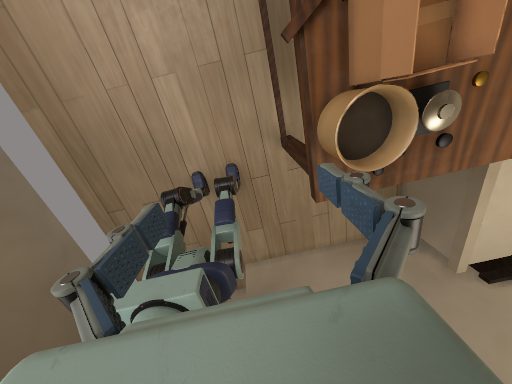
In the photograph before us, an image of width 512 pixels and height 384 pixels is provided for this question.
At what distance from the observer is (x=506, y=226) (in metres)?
1.099

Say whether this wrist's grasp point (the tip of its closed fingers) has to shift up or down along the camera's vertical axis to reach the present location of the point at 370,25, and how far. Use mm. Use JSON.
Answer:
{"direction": "up", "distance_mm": 336}

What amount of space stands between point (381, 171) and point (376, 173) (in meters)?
0.016

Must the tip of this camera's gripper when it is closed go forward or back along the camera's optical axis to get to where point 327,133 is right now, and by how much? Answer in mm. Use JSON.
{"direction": "forward", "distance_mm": 310}

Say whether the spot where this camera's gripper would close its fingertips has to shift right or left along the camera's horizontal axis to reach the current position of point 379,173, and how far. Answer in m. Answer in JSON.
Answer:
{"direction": "right", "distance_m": 0.404}

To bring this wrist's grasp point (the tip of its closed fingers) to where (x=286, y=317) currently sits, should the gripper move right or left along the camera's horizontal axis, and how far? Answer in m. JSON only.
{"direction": "right", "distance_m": 0.020}

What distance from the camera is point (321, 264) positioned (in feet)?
5.179

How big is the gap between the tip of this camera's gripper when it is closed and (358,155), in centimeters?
47.2

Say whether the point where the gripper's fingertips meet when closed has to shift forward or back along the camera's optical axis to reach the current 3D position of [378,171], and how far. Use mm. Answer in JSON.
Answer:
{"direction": "forward", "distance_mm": 436}

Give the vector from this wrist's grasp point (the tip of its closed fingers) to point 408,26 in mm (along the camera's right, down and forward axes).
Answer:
(253, -264, 133)

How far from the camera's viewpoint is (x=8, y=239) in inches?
45.64

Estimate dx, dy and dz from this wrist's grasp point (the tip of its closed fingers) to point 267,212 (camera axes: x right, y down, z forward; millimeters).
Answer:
(107, 162, 1388)

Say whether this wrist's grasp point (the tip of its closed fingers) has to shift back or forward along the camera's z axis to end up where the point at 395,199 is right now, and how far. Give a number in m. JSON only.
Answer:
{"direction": "back", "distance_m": 0.075}

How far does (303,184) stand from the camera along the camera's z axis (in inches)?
58.13

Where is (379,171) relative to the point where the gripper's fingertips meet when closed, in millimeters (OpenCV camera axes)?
(402, -68, 437)

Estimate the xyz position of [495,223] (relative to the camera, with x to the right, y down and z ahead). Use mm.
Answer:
(1347, 177, 1084)

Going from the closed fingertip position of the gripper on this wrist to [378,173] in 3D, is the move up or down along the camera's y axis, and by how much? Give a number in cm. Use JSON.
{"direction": "up", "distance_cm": 6.2}

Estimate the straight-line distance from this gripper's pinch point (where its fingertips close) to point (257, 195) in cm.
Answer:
131.9
